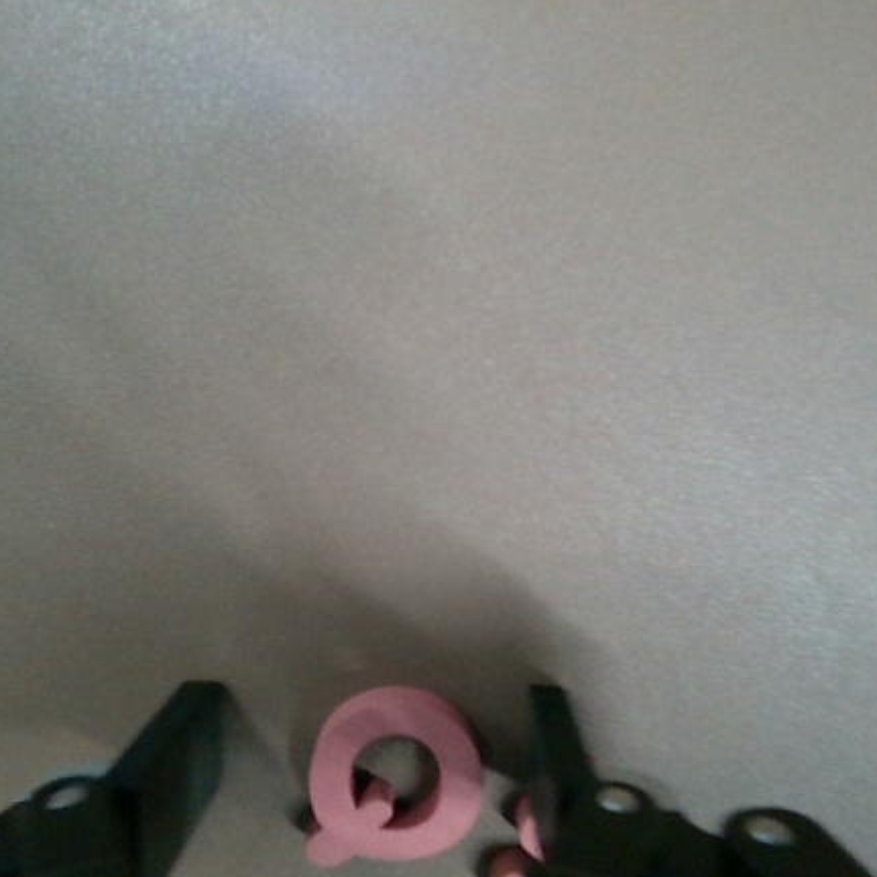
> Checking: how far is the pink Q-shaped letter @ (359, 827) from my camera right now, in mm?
Maybe 146 mm.
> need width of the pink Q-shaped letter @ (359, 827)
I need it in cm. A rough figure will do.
About 3 cm.
